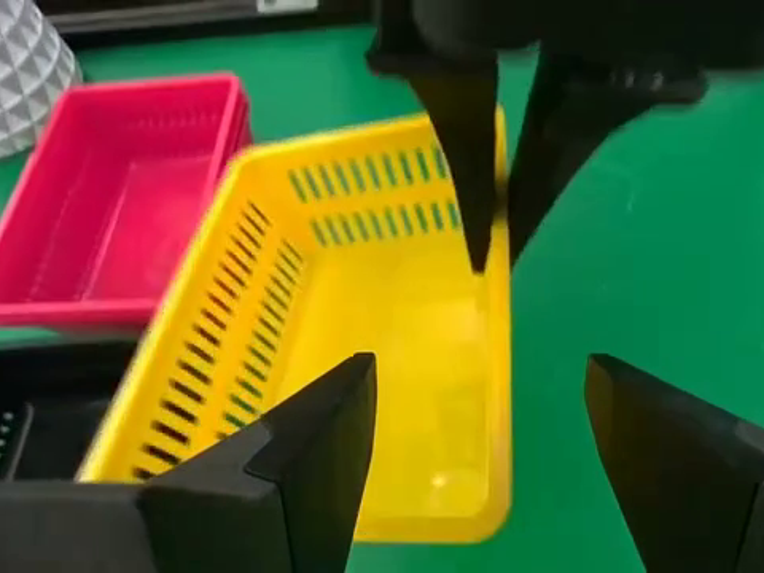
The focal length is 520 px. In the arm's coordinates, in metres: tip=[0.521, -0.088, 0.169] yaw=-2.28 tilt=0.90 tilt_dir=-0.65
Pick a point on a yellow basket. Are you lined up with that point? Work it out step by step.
Yellow basket: at (325, 276)
Going straight down, the gripper lands at: (481, 407)
Offset right in the picture ≈ -0.066 m
Offset up in the picture ≈ 0.086 m
Picture right, in the arm's axes = (cos(yaw), sin(yaw)) = (cos(-2.28), sin(-2.28)) = (-0.651, -0.759)
Picture up, in the arm's axes = (-sin(yaw), cos(yaw)) = (0.759, -0.651)
Move = offset right * picture right + offset up * picture up = -0.066 * (-0.651, -0.759) + 0.086 * (0.759, -0.651) = (0.108, -0.006) m
Goal = tip + move = (0.521, -0.088) + (0.108, -0.006) = (0.629, -0.094) m
Length of the move = sqrt(0.108^2 + (-0.006)^2) = 0.108 m
Lined up (within 0.02 m)? 0.108 >= 0.02, so no
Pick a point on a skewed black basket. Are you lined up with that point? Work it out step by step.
Skewed black basket: at (18, 395)
Going straight down, the gripper lands at: (481, 407)
Offset right in the picture ≈ -0.241 m
Offset up in the picture ≈ 0.052 m
Picture right, in the arm's axes = (cos(yaw), sin(yaw)) = (cos(-2.28), sin(-2.28)) = (-0.651, -0.759)
Picture up, in the arm's axes = (-sin(yaw), cos(yaw)) = (0.759, -0.651)
Move = offset right * picture right + offset up * picture up = -0.241 * (-0.651, -0.759) + 0.052 * (0.759, -0.651) = (0.196, 0.149) m
Goal = tip + move = (0.521, -0.088) + (0.196, 0.149) = (0.717, 0.061) m
Length of the move = sqrt(0.196^2 + 0.149^2) = 0.246 m
Lined up (within 0.02 m)? 0.246 >= 0.02, so no
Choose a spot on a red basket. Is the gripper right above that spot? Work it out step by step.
Red basket: at (140, 140)
Going straight down, the gripper lands at: (481, 407)
Offset right in the picture ≈ -0.205 m
Offset up in the picture ≈ 0.210 m
Picture right, in the arm's axes = (cos(yaw), sin(yaw)) = (cos(-2.28), sin(-2.28)) = (-0.651, -0.759)
Picture up, in the arm's axes = (-sin(yaw), cos(yaw)) = (0.759, -0.651)
Move = offset right * picture right + offset up * picture up = -0.205 * (-0.651, -0.759) + 0.210 * (0.759, -0.651) = (0.293, 0.019) m
Goal = tip + move = (0.521, -0.088) + (0.293, 0.019) = (0.814, -0.069) m
Length of the move = sqrt(0.293^2 + 0.019^2) = 0.294 m
Lined up (within 0.02 m)? 0.294 >= 0.02, so no
